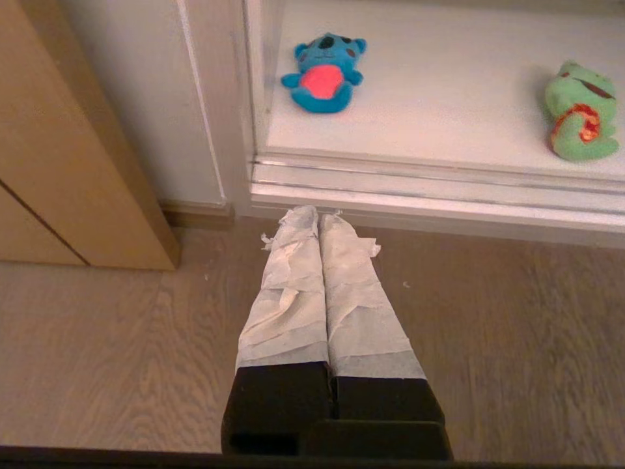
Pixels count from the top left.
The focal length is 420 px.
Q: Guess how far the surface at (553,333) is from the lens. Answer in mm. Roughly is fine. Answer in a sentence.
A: It's 741 mm away.
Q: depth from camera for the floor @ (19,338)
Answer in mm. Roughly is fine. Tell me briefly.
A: 651 mm or so.
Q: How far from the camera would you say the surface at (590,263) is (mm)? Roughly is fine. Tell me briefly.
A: Looks like 804 mm.
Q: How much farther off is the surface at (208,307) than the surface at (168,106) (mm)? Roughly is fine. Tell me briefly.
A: Looks like 191 mm.
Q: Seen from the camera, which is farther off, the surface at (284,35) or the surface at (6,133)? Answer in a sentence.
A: The surface at (284,35) is the more distant one.
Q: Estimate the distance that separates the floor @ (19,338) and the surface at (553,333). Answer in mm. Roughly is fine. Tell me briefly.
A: Just about 889 mm.
